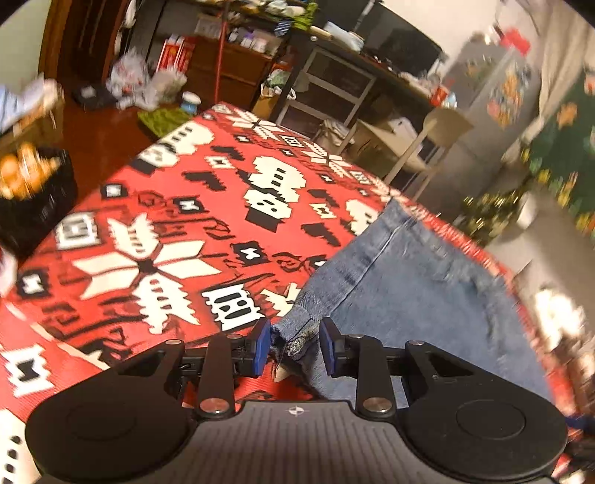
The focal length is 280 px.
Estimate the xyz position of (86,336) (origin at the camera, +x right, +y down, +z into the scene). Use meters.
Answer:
(-0.117, 0.043, 0.117)

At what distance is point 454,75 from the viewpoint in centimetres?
139.6

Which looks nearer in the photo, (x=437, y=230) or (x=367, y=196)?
(x=367, y=196)

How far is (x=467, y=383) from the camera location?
0.06 metres

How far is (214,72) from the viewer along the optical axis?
1290mm

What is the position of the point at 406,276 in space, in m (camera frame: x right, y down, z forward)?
(0.121, 0.018, 0.290)

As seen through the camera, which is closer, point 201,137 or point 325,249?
point 325,249

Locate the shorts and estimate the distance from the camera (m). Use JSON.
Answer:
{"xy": [293, 328], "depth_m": 0.169}

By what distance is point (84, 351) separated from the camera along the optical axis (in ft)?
0.36

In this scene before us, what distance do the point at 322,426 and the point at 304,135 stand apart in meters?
1.95

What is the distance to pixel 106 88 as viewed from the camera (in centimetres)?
117.2

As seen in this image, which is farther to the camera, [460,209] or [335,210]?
[460,209]

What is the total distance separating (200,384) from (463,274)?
0.40 metres

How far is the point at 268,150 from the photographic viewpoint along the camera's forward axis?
35.5 cm

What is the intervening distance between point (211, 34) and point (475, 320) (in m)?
1.76

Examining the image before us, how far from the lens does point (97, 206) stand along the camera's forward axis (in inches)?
6.73

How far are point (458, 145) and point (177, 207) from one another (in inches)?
68.75

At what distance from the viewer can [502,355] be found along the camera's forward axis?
0.27 metres
